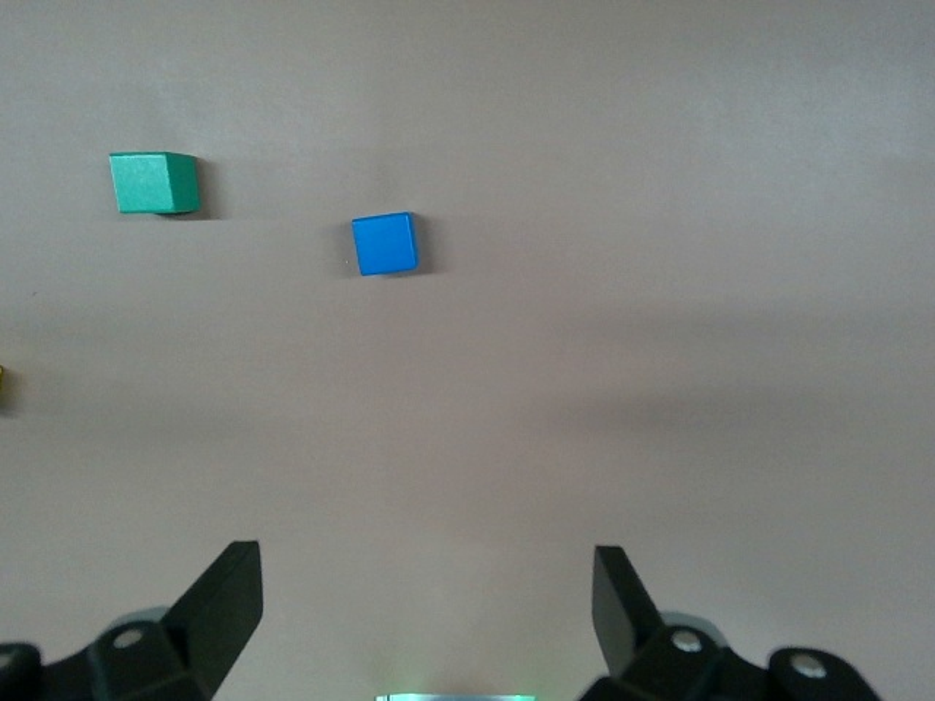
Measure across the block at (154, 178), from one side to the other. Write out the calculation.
True size ≈ 4.9 cm
Edges: (154, 152), (154, 212)
Size in the image = 212 − 152 = 60 px
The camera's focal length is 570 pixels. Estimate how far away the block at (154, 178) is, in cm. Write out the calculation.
Depth = focal length × true size / size in the image = 570 × 4.9 / 60 = 46.5 cm
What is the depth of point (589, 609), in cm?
65.1
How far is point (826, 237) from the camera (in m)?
0.54
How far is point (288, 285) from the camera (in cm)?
54.8
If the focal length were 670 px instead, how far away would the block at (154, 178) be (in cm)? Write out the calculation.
Depth = focal length × true size / size in the image = 670 × 4.9 / 60 = 54.7 cm
